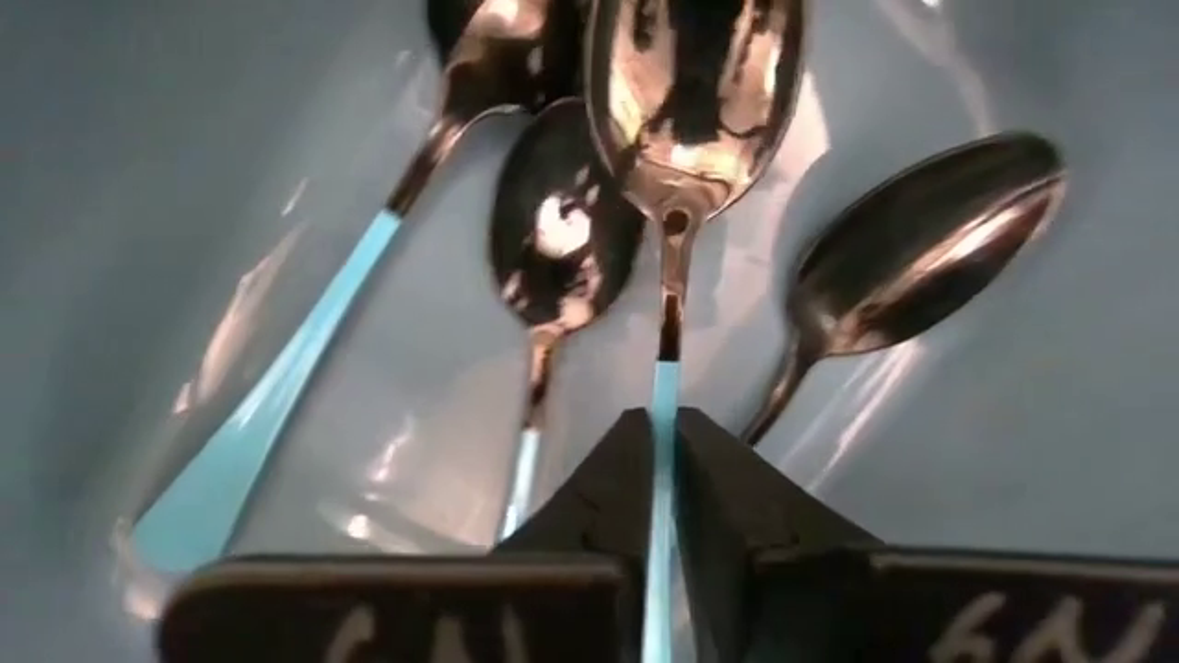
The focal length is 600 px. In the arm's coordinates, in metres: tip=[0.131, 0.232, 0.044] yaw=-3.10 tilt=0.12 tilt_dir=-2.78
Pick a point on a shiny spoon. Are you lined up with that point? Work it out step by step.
Shiny spoon: pixel (566, 223)
Where the gripper would land: (616, 349)
Offset right in the image ≈ -0.013 m
Offset up in the image ≈ 0.034 m
Image right, in the arm's axes = (cos(yaw), sin(yaw)) = (cos(-3.10), sin(-3.10)) = (-0.999, -0.042)
Image up, in the arm's axes = (-sin(yaw), cos(yaw)) = (0.042, -0.999)
Move = offset right × image right + offset up × image up = -0.013 × (-0.999, -0.042) + 0.034 × (0.042, -0.999) = (0.014, -0.033) m
New position = tip + move = (0.131, 0.232) + (0.014, -0.033) = (0.145, 0.199) m
Length of the move = √(0.014² + (-0.033)²) = 0.036 m
Lined up (within 0.02 m)? 0.036 ≥ 0.02, so no
